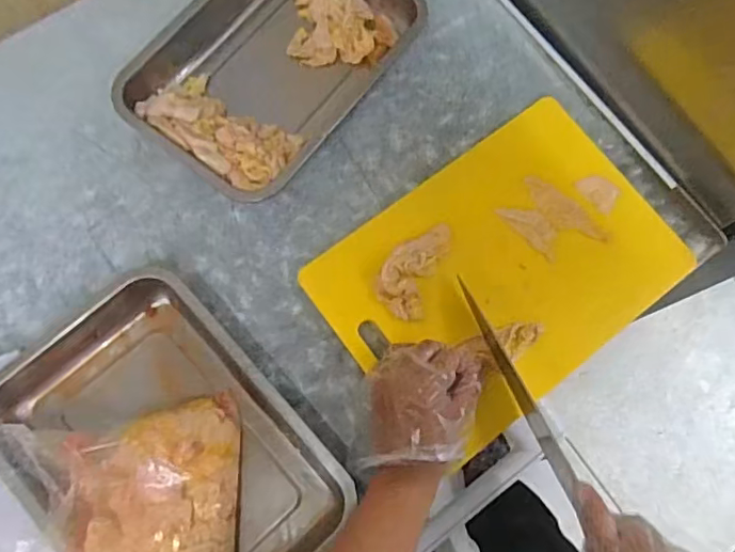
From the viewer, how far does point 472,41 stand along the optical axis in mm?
696

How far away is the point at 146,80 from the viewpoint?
668mm

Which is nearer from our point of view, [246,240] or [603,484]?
[246,240]

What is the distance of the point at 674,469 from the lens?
1.363 m

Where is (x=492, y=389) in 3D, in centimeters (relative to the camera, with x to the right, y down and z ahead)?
(12.2, 10.9, 58.2)

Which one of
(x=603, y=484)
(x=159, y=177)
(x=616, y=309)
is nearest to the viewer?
(x=616, y=309)

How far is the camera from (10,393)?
1.914 ft

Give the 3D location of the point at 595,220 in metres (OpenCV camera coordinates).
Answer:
(0.241, -0.058, 0.615)

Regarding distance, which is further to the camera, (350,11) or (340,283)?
(350,11)

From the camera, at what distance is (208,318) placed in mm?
577

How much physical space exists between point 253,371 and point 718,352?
126.4 centimetres

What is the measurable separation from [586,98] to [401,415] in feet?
1.384

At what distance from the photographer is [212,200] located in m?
0.661

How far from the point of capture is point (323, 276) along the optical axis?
24.07 inches

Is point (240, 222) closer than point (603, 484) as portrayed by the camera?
Yes

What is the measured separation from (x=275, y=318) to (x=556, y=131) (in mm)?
358

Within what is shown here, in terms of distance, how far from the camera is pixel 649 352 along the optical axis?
4.615 ft

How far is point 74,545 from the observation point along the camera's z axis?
1.777ft

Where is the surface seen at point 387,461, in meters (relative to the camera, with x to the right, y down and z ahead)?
(0.018, 0.156, 0.516)

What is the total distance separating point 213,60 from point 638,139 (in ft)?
1.613

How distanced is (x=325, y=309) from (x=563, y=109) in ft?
1.137

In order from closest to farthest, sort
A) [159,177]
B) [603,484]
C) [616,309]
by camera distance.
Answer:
[616,309], [159,177], [603,484]

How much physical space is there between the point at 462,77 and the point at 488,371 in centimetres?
33.8
